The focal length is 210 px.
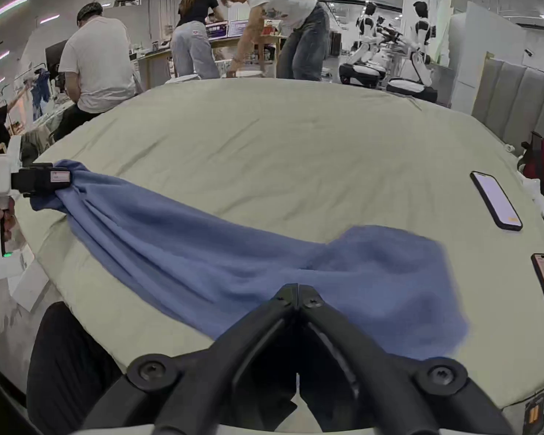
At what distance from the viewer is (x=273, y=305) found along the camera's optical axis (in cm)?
8.7

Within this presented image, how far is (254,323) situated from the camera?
2.98 inches

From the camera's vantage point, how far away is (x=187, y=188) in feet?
0.997

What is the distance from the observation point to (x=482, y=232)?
20.6 centimetres

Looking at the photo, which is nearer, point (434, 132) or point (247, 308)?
point (247, 308)

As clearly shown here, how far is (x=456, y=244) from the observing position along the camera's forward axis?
0.662 ft

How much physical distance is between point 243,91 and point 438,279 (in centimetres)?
83.5

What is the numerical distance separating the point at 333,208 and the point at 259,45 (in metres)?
1.877

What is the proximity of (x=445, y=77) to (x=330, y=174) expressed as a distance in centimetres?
346.0

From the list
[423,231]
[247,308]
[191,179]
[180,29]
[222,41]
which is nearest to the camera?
[247,308]

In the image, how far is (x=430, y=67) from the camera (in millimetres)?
1736

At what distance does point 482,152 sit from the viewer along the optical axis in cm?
36.5

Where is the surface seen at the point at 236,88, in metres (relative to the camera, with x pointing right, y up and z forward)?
(-0.173, 0.548, 0.782)

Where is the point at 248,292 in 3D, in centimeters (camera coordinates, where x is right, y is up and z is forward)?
(-1.9, -5.8, 15.7)

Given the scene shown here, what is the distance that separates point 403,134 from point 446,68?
323.0cm

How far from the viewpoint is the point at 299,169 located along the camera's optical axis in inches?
12.80

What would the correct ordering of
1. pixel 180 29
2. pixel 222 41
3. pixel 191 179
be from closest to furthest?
pixel 191 179
pixel 180 29
pixel 222 41

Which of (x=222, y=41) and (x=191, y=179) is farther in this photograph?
(x=222, y=41)

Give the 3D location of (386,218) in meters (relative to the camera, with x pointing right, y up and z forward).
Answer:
(0.148, -0.004, 0.244)

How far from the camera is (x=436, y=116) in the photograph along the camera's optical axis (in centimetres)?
55.9

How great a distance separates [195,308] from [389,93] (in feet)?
3.574

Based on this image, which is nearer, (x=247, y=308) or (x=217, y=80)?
(x=247, y=308)

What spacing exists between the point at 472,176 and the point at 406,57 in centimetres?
339.1
